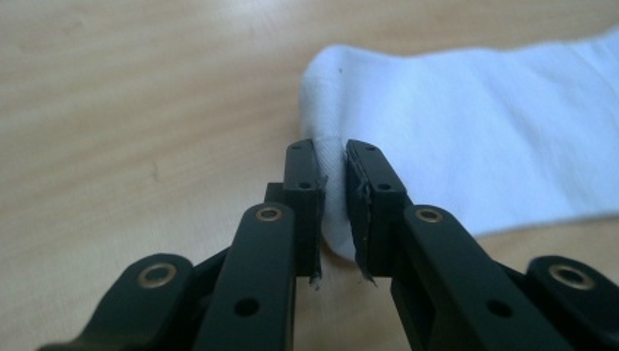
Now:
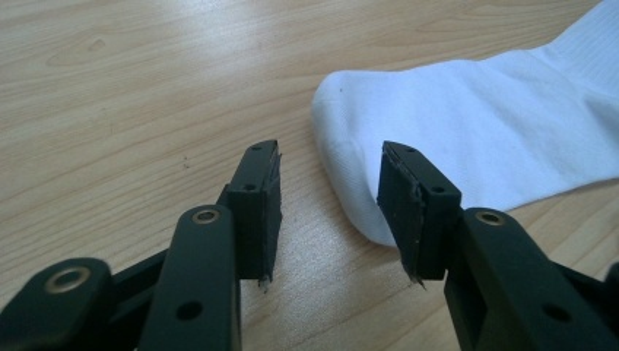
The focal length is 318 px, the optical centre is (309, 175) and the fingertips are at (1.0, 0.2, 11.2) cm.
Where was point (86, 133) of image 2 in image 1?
[55, 133]
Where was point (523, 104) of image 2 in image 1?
[545, 111]
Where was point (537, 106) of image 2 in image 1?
[560, 111]
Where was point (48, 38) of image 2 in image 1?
[24, 17]
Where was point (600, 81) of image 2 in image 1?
out of view
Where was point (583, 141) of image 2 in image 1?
[607, 159]
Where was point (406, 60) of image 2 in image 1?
[418, 50]
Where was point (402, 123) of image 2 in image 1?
[396, 119]
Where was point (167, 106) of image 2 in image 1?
[143, 103]
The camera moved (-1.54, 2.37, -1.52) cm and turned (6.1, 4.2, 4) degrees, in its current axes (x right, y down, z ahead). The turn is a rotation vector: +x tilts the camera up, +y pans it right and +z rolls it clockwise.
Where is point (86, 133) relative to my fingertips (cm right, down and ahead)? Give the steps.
Match in image 1: (55, 133)
Lens distortion: small
Corrected for the turn = (55, 133) rotated by (-6.1, -4.2, -4) degrees = (15, 185)
Shift in x = 15 - 86 = -71 px
Pixels from centre = 15 - 309 = -294 px
Depth = (focal length * move right - pixels from centre * move ahead) / shift = (318 * (-1.54) - (-294) * (-1.52)) / (-71) = (-489.72 - 446.88) / (-71) = -936.6 / (-71) = 13.2 cm
Right of the camera ~ -9.4 cm
Down from the camera ~ -1.8 cm
Offset = (right, down, depth) - fingertips = (-9.4, -1.8, 13.2) - (1.0, 0.2, 11.2) = (-10.4, -2.0, 2.0) cm
Between the fingers? no
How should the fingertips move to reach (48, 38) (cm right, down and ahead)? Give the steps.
Match in image 1: (24, 17)
Lens distortion: small
Corrected for the turn = (24, 17) rotated by (-6.1, -4.2, -4) degrees = (-17, 69)
Shift in x = -17 - 48 = -65 px
Pixels from centre = -17 - 309 = -326 px
Depth = (focal length * move right - pixels from centre * move ahead) / shift = (318 * (-1.54) - (-326) * (-1.52)) / (-65) = (-489.72 - 495.52) / (-65) = -985.24 / (-65) = 15.2 cm
Right of the camera = (x - centre x) * depth / focal length = (48 - 309) * 15.2 / 318 = -12.5 cm
Down from the camera = (y - centre y) * depth / focal length = (38 - 175) * 15.2 / 318 = -6.5 cm
Offset = (right, down, depth) - fingertips = (-12.5, -6.5, 15.2) - (1.0, 0.2, 11.2) = (-13.5, -6.7, 4.0) cm
Between the fingers? no
